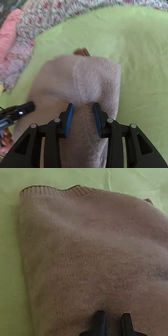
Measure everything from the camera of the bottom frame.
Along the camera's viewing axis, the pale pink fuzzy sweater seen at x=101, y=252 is 14.0 centimeters out.
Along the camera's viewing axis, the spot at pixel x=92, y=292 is 12.0 centimeters out.
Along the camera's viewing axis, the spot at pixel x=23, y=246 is 17.3 centimeters out.
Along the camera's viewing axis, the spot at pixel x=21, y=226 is 18.5 centimeters out.
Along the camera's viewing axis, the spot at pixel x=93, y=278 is 12.6 centimeters out.
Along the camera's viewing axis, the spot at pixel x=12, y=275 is 16.0 centimeters out.
